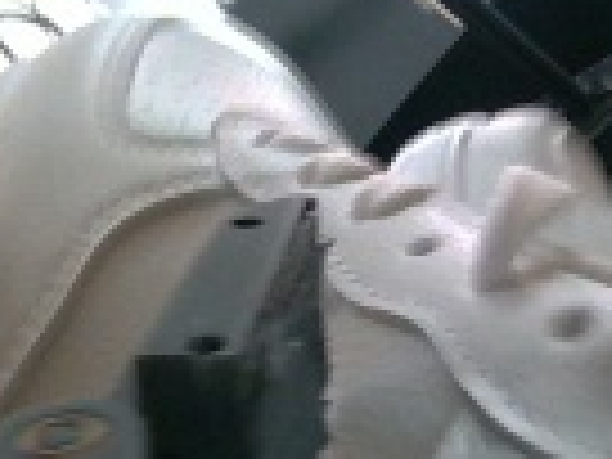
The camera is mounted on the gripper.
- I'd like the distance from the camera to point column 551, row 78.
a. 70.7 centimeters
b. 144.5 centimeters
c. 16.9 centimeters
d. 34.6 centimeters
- b. 144.5 centimeters
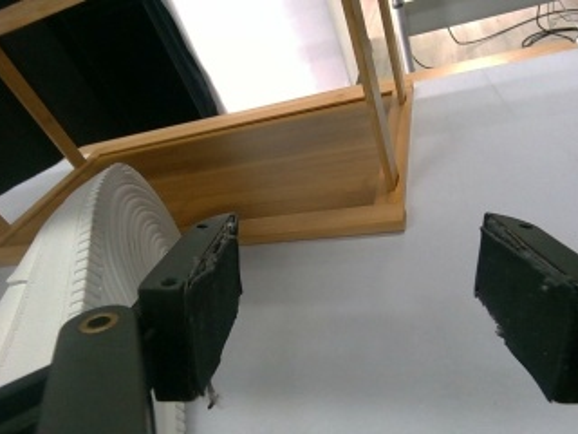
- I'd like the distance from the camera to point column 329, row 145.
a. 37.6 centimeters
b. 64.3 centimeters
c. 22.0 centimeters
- a. 37.6 centimeters
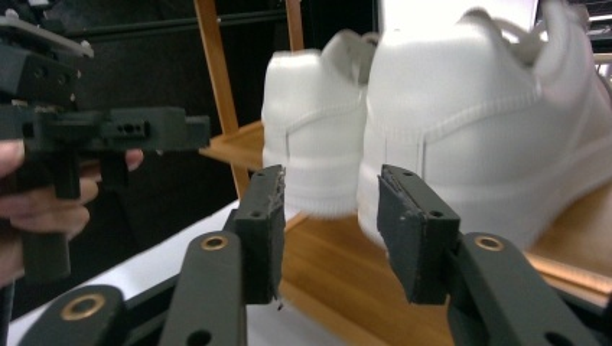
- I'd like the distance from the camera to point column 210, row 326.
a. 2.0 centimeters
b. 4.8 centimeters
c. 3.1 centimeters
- b. 4.8 centimeters
